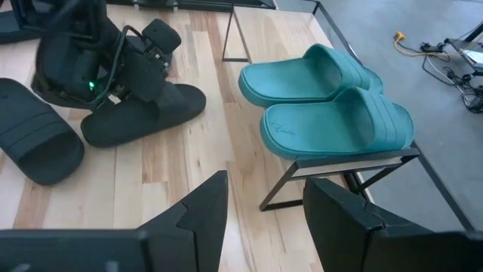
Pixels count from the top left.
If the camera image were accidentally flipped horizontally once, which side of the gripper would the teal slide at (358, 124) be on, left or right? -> Left
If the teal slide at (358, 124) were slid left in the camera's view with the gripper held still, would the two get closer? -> Yes
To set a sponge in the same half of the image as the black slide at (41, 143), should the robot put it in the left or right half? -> Left
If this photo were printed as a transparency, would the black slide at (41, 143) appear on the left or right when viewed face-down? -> Right
